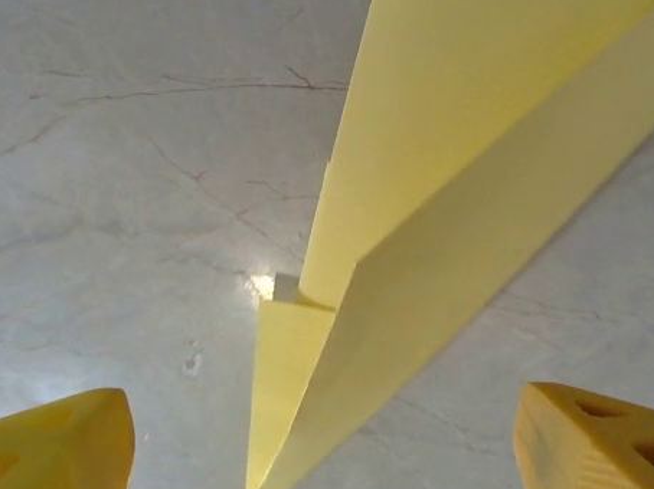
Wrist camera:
**Question:** Is the yellow paper at (x=529, y=51) at a distance of less than 10 centimeters from the tips of the gripper fingers? (yes/no)
**Answer:** yes

